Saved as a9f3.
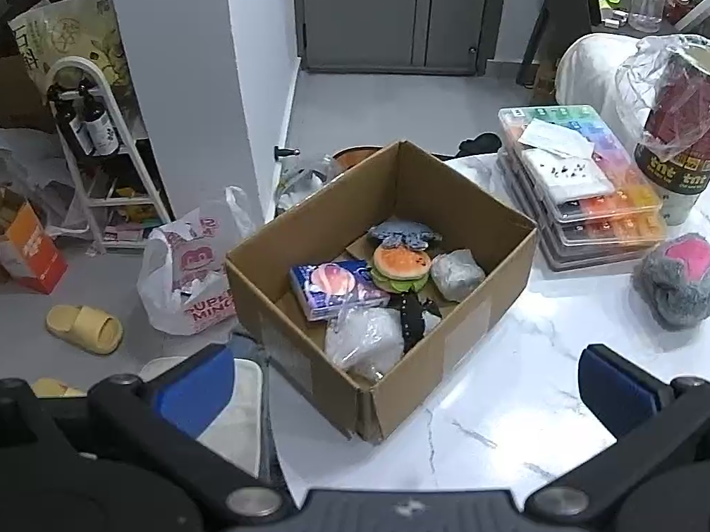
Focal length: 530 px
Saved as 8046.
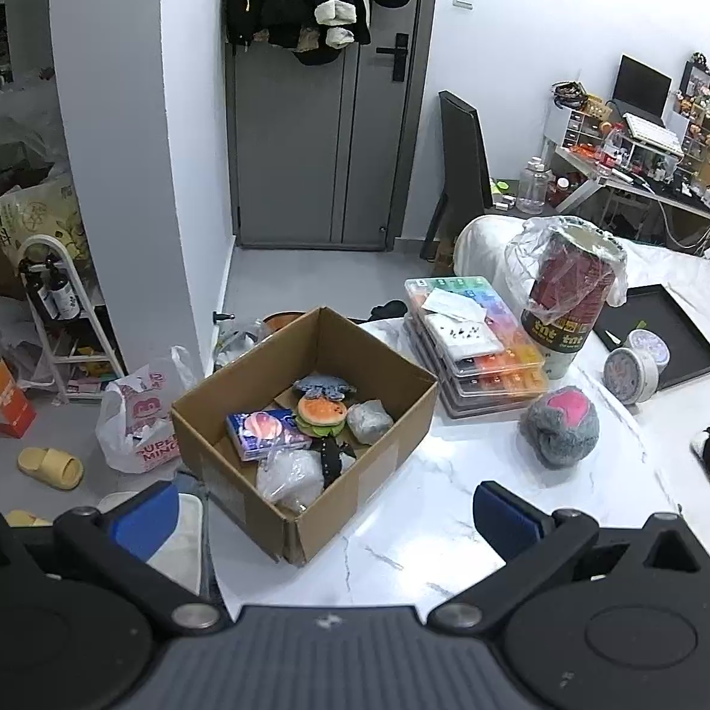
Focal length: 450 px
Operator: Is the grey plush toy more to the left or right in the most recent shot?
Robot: right
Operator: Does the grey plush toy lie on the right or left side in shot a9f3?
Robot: right
